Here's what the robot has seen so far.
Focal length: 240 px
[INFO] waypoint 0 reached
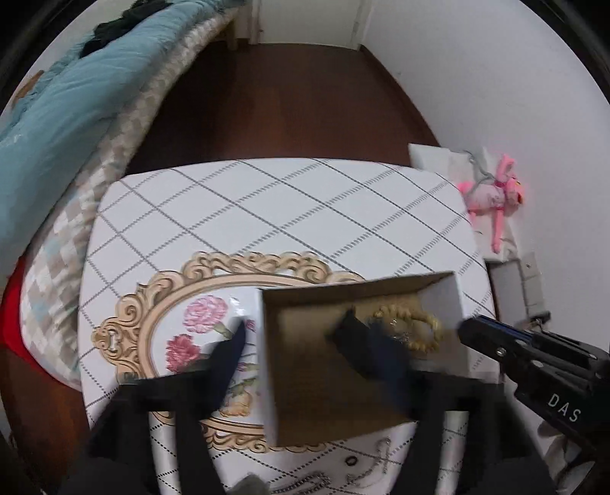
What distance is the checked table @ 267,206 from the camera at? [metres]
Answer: 0.259m.
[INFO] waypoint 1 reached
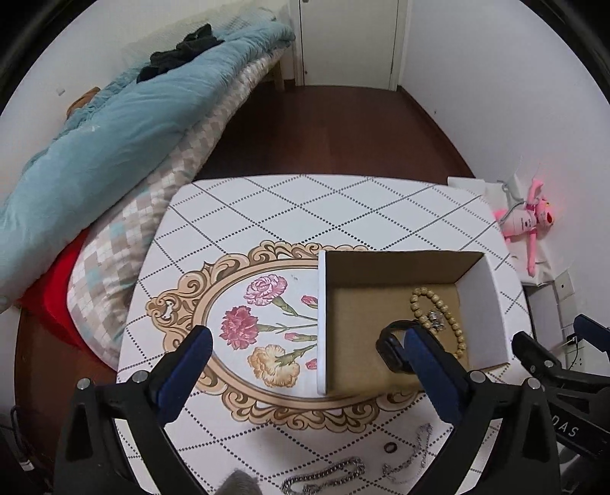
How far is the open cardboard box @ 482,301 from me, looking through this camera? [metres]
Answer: 0.191m.
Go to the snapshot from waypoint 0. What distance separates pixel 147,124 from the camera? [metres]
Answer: 0.360m.
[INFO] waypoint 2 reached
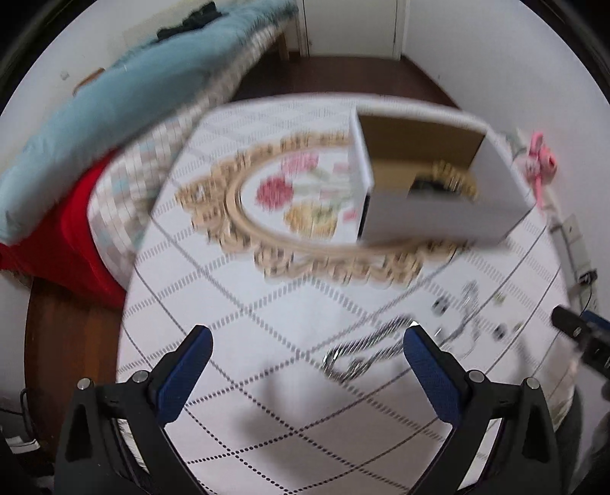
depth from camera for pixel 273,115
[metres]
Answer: 0.320m.
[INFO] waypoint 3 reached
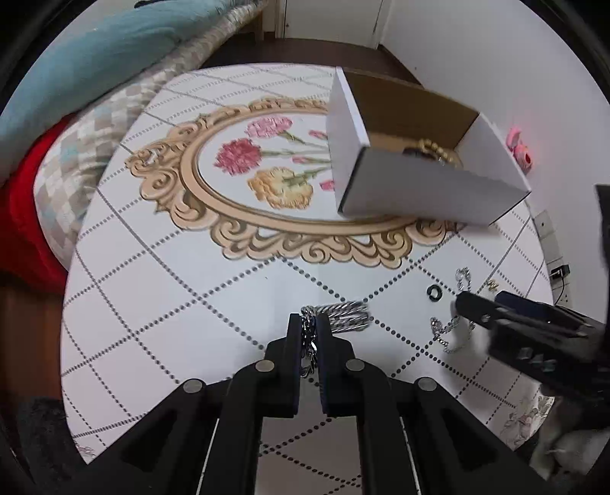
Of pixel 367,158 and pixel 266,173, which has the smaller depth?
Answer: Pixel 367,158.
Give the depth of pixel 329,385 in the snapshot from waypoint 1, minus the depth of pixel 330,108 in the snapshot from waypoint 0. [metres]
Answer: -0.792m.
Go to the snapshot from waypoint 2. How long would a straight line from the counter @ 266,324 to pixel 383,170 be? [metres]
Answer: 0.209m.
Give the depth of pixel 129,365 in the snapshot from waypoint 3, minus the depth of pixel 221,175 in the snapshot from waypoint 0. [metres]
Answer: -0.148m.
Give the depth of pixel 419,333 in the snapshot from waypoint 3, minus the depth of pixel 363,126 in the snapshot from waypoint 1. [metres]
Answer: -1.090m.
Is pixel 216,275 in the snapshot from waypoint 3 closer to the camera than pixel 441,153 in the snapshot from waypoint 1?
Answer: Yep.
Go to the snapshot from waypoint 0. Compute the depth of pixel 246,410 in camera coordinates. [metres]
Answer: 0.185m.
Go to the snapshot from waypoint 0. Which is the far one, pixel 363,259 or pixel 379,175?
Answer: Pixel 379,175.
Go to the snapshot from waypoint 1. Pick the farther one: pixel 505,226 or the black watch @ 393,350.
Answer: Pixel 505,226.
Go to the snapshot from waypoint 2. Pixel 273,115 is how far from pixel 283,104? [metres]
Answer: 0.039m.
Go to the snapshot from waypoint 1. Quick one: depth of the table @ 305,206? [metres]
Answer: 0.317m.
